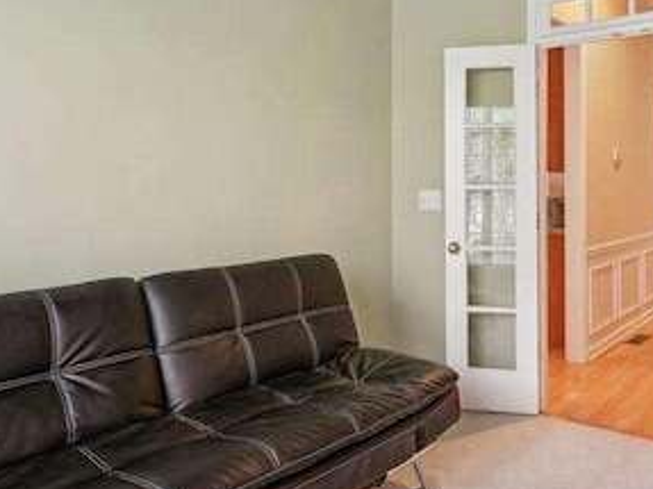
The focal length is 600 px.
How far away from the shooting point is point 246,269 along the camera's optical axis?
2812mm

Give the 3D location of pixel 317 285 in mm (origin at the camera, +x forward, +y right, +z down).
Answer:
(2998, -18, 181)

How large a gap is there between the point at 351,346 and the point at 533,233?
1.24m

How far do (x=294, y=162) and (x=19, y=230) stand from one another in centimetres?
137

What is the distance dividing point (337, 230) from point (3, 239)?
1.73m

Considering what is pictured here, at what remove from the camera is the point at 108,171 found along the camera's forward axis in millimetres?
2678

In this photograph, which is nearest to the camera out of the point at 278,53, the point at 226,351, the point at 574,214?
the point at 226,351

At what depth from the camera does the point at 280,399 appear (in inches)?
96.6

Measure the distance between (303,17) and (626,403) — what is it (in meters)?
2.95

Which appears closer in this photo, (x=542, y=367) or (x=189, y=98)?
(x=189, y=98)

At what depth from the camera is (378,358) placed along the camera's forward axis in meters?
2.82

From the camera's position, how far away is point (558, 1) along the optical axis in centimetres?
311

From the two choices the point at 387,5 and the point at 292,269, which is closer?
the point at 292,269

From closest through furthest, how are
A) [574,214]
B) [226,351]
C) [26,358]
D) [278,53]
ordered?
[26,358]
[226,351]
[278,53]
[574,214]

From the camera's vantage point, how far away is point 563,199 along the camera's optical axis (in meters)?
4.40

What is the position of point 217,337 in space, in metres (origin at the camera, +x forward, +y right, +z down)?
(2.60, -0.41, 0.36)

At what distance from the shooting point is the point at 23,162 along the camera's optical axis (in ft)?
8.07

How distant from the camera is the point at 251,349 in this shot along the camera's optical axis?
2658 millimetres

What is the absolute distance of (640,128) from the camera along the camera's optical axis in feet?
16.8

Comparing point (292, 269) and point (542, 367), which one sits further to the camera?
point (542, 367)

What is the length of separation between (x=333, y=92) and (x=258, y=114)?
1.87 ft

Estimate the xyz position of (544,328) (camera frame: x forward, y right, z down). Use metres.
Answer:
(3.48, 1.30, 0.49)

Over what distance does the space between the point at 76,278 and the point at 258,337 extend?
2.48ft
